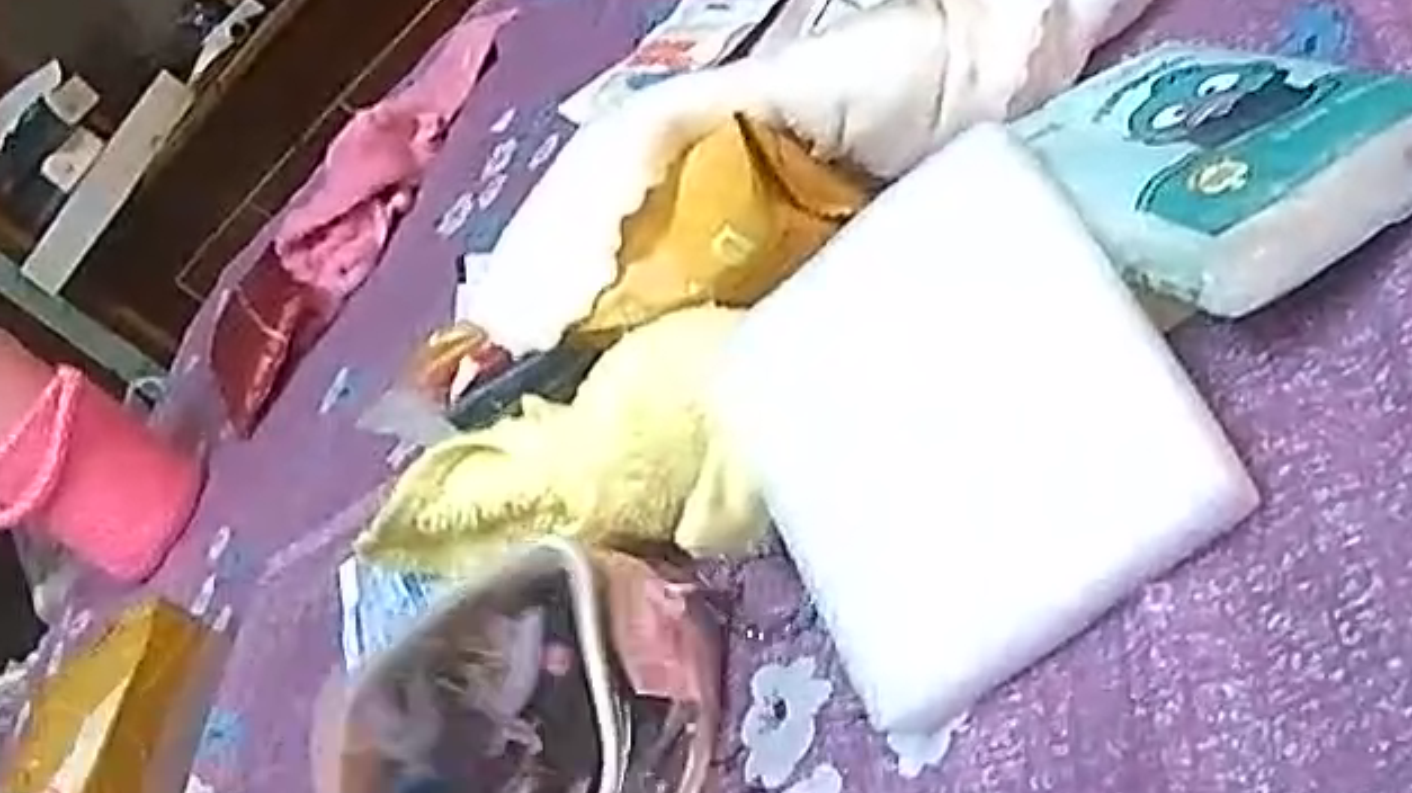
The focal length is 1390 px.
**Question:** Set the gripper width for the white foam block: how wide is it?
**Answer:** roughly 68 mm

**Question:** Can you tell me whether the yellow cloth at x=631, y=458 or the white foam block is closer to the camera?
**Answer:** the white foam block

